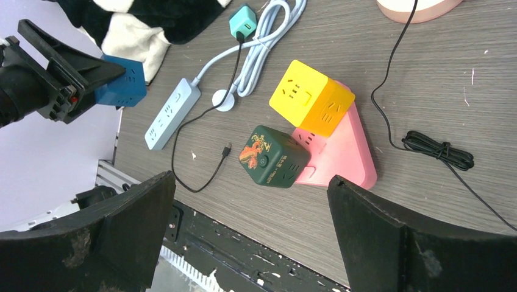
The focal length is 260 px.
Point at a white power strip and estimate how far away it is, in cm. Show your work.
Pixel: (183, 97)
Edge pixels: (161, 109), (180, 122)
Size in the image = sqrt((180 - 161)**2 + (122 - 109)**2) = 23 px
Real size ~ 4.8 cm
Distance from the camera = focal length * real size / size in the image = 260 * 4.8 / 23 = 54.3 cm
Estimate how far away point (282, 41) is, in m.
0.403
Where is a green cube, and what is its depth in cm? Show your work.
Pixel: (274, 157)
Edge pixels: (246, 143), (298, 174)
Size in the image = sqrt((298 - 246)**2 + (174 - 143)**2) = 61 px
Real size ~ 7.4 cm
Distance from the camera = focal length * real size / size in the image = 260 * 7.4 / 61 = 31.5 cm
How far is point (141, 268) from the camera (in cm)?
10.9
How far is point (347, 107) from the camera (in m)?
0.294
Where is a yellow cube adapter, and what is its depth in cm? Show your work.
Pixel: (311, 100)
Edge pixels: (279, 82), (341, 119)
Size in the image = sqrt((341 - 279)**2 + (119 - 82)**2) = 72 px
Real size ~ 8.0 cm
Distance from the camera = focal length * real size / size in the image = 260 * 8.0 / 72 = 28.9 cm
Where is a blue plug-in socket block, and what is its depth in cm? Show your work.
Pixel: (122, 92)
Edge pixels: (118, 106), (127, 59)
Size in the image = sqrt((127 - 118)**2 + (106 - 59)**2) = 48 px
Real size ~ 7.5 cm
Distance from the camera = focal length * real size / size in the image = 260 * 7.5 / 48 = 40.6 cm
